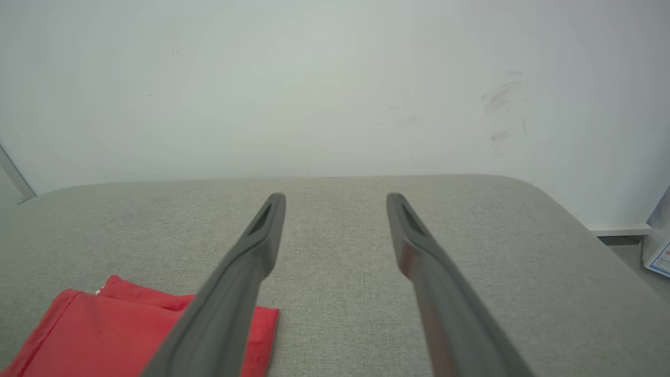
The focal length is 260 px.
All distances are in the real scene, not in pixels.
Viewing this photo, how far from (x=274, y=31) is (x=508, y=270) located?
0.598 meters

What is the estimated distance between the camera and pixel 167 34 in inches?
22.20

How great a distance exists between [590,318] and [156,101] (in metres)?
0.878

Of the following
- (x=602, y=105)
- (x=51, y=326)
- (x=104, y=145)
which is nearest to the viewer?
(x=51, y=326)

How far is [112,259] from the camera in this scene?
335 millimetres

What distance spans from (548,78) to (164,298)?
0.795 metres

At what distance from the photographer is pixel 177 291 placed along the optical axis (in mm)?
287

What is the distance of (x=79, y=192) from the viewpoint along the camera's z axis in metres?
0.542

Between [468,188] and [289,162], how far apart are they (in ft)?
1.445

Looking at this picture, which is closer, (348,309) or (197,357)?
(197,357)

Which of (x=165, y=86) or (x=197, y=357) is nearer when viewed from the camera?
(x=197, y=357)

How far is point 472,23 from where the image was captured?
0.513m

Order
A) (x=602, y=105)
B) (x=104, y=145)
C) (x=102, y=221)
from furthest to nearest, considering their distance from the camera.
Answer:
(x=104, y=145)
(x=602, y=105)
(x=102, y=221)

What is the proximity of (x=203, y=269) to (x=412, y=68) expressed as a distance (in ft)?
1.806

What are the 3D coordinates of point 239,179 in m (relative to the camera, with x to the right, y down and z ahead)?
(-0.196, -0.013, 0.539)

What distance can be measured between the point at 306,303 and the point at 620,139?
0.836 meters

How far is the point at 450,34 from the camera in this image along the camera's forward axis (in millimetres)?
525

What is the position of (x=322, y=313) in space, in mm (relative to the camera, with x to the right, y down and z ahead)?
(-11, 127, 254)

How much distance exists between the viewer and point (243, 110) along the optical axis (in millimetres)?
636

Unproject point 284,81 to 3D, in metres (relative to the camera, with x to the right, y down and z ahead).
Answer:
(-0.113, -0.242, 0.596)

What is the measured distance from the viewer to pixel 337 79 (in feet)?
1.921

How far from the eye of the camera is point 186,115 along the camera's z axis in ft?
2.144
